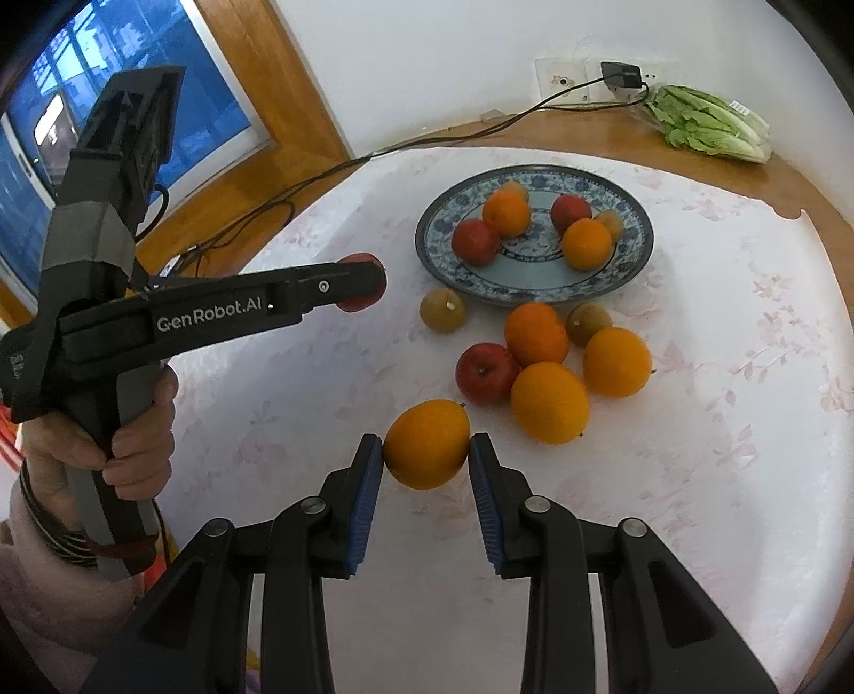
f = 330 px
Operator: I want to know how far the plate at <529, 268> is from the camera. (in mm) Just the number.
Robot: 205
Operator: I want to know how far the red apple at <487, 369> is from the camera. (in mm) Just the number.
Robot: 150
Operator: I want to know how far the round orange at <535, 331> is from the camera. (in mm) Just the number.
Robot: 150
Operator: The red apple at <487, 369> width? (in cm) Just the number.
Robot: 2.8
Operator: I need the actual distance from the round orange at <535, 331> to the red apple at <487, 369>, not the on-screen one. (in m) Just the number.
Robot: 0.030
